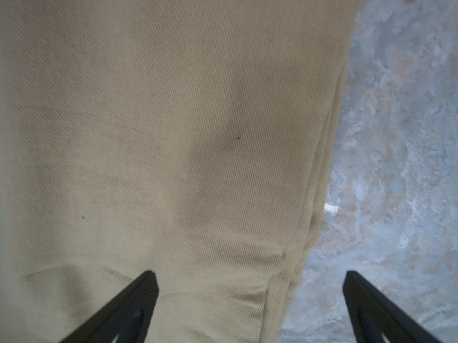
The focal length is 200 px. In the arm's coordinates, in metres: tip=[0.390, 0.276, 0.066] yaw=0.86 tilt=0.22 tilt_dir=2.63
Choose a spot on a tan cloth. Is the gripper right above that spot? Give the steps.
Tan cloth: at (164, 106)
Where the gripper would land: (259, 231)
Error right in the image ≈ -0.055 m
Error up in the image ≈ 0.078 m
Image right, in the arm's axes = (cos(yaw), sin(yaw)) = (cos(0.86), sin(0.86)) = (0.652, 0.758)
Image up, in the arm's axes = (-sin(yaw), cos(yaw)) = (-0.758, 0.652)
Move = error right × image right + error up × image up = -0.055 × (0.652, 0.758) + 0.078 × (-0.758, 0.652) = (-0.095, 0.009) m
New position = tip + move = (0.390, 0.276) + (-0.095, 0.009) = (0.295, 0.285) m
Length of the move = √((-0.095)² + 0.009²) = 0.095 m
Lined up (within 0.02 m)? 0.095 ≥ 0.02, so no
